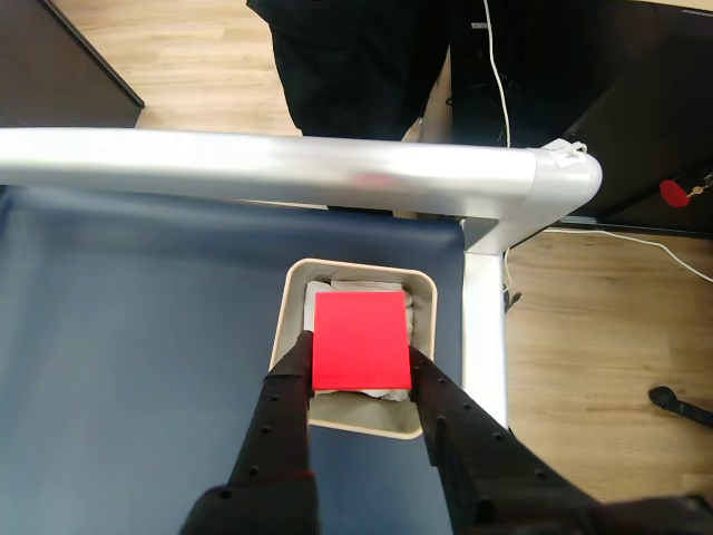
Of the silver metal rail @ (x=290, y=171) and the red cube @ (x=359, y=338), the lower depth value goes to the red cube.
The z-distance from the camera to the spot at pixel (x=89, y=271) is 230 mm.
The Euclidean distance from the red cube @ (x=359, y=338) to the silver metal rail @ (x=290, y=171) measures 89 mm.
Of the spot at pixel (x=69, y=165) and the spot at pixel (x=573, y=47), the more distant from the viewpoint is the spot at pixel (x=573, y=47).
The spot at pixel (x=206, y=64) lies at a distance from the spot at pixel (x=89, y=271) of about 1399 mm.
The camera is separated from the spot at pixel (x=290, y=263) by 223 mm.
